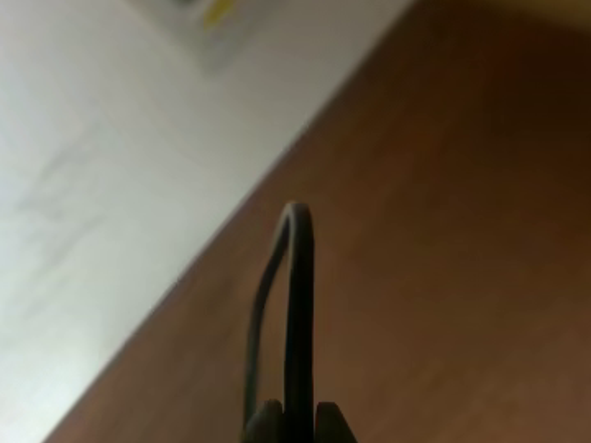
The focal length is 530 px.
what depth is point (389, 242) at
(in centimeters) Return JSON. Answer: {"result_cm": 47.6}
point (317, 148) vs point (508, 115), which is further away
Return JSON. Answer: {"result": "point (317, 148)"}
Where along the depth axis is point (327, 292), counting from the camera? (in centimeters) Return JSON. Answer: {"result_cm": 48.7}
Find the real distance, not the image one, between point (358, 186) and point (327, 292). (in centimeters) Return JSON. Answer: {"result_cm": 11.0}
